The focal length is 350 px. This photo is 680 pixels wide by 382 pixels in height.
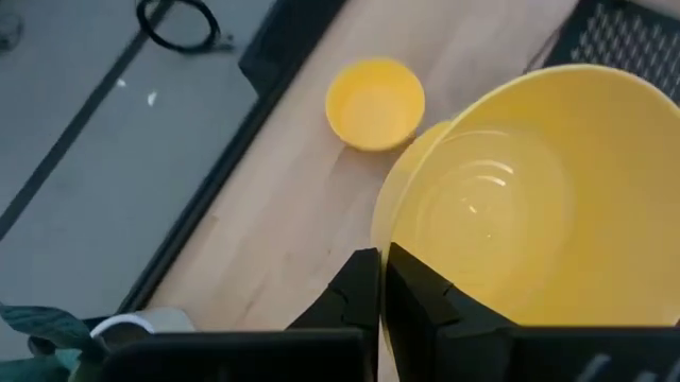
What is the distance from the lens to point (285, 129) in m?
0.471

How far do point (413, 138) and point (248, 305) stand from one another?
0.988 ft

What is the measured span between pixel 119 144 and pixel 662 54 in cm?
174.7

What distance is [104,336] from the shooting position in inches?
14.40

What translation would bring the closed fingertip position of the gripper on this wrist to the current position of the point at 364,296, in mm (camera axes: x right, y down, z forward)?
(-6, 2, -40)

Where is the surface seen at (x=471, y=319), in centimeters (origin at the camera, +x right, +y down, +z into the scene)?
(2.3, 2.2, 6.0)

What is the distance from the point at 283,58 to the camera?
0.477 meters

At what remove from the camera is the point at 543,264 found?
0.151 meters

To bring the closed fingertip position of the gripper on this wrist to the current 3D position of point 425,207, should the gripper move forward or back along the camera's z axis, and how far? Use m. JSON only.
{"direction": "forward", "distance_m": 0.033}

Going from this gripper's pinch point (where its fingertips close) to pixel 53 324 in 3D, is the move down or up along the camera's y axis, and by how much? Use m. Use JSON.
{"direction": "down", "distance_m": 0.091}

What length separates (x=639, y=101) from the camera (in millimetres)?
112

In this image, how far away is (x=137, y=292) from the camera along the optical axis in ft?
1.408

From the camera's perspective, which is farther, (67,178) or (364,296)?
(67,178)

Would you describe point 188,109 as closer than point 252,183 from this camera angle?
No

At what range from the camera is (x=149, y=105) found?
152.4 centimetres

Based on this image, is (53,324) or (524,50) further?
(524,50)

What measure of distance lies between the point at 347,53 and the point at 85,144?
1.551 m

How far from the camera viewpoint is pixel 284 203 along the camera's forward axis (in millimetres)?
451

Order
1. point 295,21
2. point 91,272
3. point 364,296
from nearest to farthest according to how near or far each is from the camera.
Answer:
point 364,296 < point 295,21 < point 91,272

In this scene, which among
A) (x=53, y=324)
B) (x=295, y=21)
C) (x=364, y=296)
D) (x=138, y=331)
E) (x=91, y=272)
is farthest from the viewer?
(x=91, y=272)

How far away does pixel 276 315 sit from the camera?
424 millimetres

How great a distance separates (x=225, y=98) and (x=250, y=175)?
1166 mm

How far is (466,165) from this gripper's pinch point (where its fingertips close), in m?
0.062

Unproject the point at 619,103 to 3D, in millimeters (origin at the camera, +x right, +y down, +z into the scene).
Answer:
(93, -30, 114)

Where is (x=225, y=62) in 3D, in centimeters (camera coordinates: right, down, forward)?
(-52.2, -58.9, 152.8)

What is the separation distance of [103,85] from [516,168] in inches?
75.19

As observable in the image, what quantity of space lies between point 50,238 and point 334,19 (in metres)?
1.622
